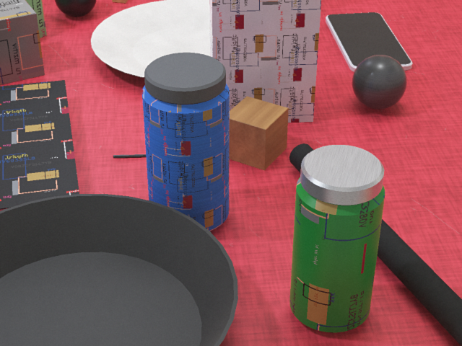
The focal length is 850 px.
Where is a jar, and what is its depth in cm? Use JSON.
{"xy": [188, 135], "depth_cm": 67.4}
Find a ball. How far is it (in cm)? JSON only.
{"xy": [379, 81], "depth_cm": 88.3}
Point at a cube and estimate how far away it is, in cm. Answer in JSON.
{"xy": [258, 132], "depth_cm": 80.3}
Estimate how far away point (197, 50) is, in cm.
103.0
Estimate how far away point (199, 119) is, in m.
0.668
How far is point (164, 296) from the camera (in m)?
0.670
